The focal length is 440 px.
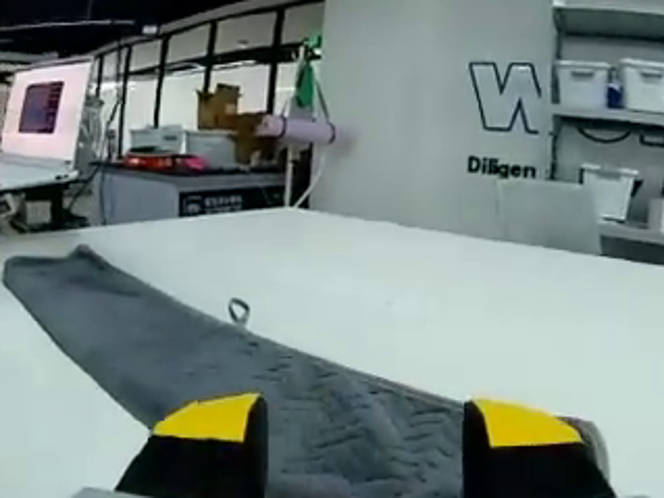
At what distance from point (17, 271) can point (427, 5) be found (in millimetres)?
2835

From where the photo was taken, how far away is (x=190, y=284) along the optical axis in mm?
616

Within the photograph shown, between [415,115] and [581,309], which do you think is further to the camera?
[415,115]

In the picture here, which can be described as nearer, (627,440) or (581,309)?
(627,440)

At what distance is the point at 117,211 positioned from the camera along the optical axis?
2648mm

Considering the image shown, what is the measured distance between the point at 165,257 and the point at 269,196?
2198 millimetres

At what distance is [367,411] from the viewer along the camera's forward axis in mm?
302

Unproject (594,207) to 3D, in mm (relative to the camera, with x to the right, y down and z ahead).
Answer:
(935, -125, 1369)

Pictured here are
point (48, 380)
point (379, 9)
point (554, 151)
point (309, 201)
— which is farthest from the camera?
point (309, 201)

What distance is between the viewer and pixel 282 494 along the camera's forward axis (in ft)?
0.75

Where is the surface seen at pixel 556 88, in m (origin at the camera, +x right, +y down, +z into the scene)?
(1.097, -0.762, 1.838)

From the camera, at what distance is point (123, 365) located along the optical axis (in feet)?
1.13

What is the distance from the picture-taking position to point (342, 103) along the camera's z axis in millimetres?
2931

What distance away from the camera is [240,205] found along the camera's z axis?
2.72 m

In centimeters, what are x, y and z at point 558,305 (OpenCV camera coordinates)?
(33.6, 9.3, 59.4)

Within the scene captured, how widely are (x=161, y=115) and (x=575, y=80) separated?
465.8 cm

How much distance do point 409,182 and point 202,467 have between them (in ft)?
9.16

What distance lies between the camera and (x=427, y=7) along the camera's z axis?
2542mm

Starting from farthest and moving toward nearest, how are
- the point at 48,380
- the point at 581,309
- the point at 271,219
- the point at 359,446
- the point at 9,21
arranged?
the point at 271,219, the point at 9,21, the point at 581,309, the point at 48,380, the point at 359,446

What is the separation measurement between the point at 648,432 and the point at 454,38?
107.27 inches

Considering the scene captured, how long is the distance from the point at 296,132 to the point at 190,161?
696 millimetres

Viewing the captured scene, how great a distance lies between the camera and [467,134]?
8.327ft
